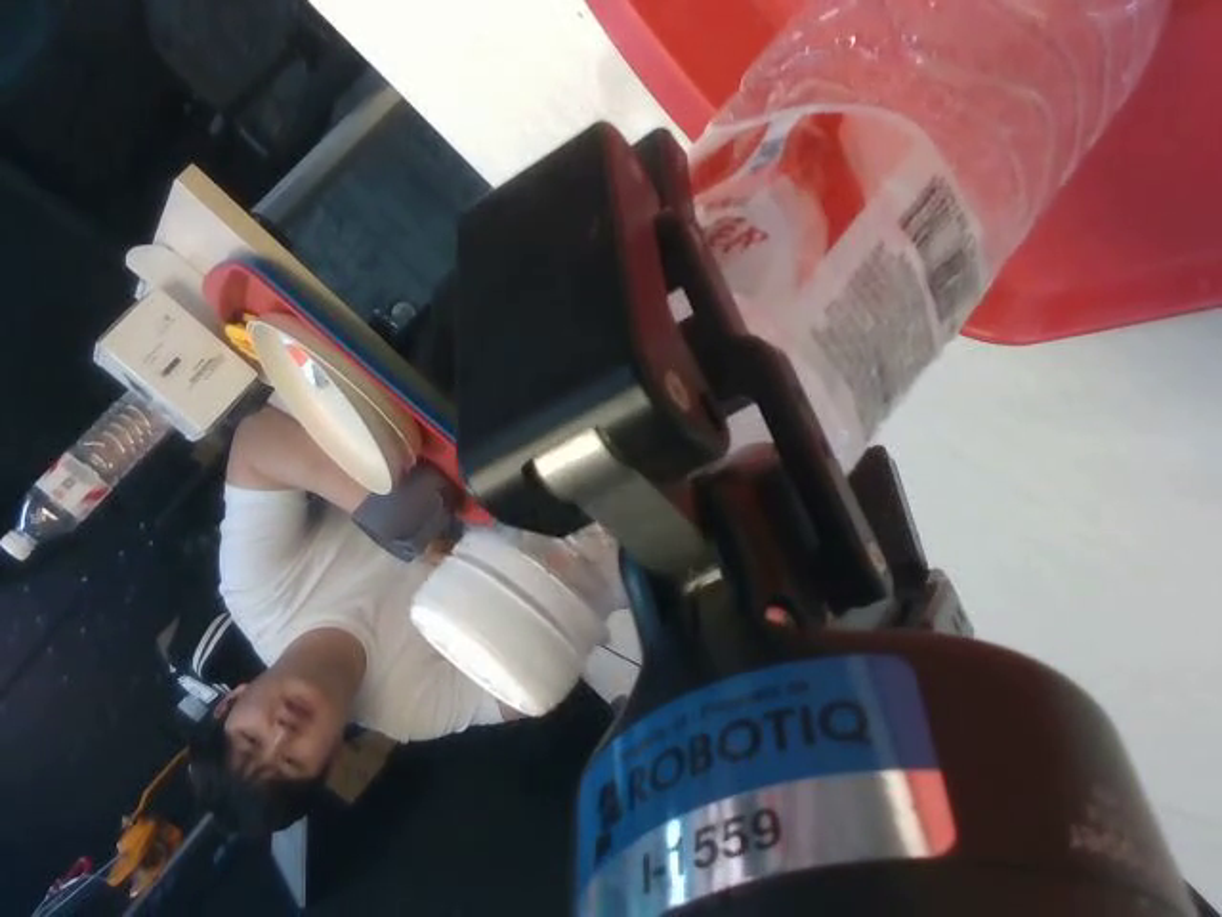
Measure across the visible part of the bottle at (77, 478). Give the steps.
Actual span: about 6.3 cm
Edges: (58, 459), (100, 501)
Span in pixels = sqrt((100 - 58)^2 + (501 - 459)^2) = 59 px
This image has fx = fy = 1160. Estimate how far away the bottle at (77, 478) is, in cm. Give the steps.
Distance = focal length * actual span / span in pixels = 1160 * 6.3 / 59 = 123.9 cm
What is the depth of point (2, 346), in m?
1.312
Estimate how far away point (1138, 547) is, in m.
0.477
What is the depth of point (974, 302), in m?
0.234
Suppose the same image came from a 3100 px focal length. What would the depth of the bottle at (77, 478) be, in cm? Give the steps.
Distance = focal length * actual span / span in pixels = 3100 * 6.3 / 59 = 331.0 cm
